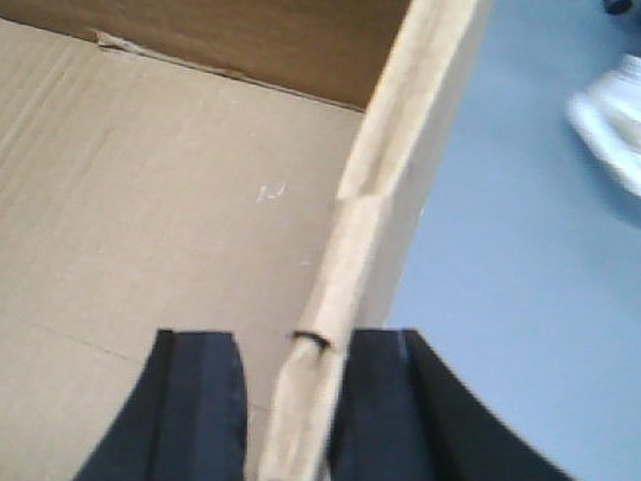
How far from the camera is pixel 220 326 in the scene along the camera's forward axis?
29.8cm

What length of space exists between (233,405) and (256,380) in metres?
0.226

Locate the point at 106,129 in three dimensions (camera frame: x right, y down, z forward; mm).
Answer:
(-102, -53, 341)

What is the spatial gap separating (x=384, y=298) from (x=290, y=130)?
0.149 metres

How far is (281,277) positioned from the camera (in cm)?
31.9

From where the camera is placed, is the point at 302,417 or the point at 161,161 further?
the point at 161,161

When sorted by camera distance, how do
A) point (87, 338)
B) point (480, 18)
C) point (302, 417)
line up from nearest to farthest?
point (302, 417) < point (480, 18) < point (87, 338)

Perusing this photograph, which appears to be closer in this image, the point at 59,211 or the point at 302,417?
the point at 302,417

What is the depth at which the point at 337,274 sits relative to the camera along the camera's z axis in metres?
0.110

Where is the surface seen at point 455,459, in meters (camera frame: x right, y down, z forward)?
(0.014, 0.023, 0.081)

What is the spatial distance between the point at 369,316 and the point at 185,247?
7.10 inches

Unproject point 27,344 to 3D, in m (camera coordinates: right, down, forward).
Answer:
(-0.117, 0.041, 0.291)

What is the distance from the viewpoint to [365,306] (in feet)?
0.392

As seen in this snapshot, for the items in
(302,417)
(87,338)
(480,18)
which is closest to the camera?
(302,417)

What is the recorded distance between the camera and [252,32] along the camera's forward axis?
0.297m

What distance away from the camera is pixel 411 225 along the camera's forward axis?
202 mm

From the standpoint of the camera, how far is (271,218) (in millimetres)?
313

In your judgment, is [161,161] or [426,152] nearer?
[426,152]

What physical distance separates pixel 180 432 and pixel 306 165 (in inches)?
9.66

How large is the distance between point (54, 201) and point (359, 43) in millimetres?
148

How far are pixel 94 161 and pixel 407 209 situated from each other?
0.227 metres

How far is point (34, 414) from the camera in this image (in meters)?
0.280

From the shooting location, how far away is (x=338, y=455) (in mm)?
93
